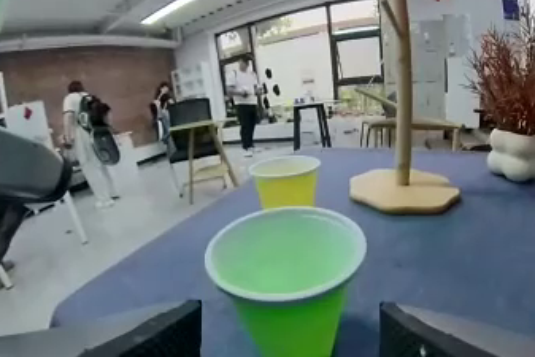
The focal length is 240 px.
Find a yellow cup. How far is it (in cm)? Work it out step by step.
Location: (286, 180)
Edge pixels: (255, 183), (317, 179)
Size in pixels = √((317 − 255)² + (183 − 179)²) = 62 px
Physical size ≈ 5.9 cm
Distance from the camera = focal length × physical size / size in pixels = 240 × 5.9 / 62 = 22.8 cm
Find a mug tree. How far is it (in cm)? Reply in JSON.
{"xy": [402, 72], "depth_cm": 27.1}
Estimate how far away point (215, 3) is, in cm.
377.4
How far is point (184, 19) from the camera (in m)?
4.211
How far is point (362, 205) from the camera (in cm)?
30.4
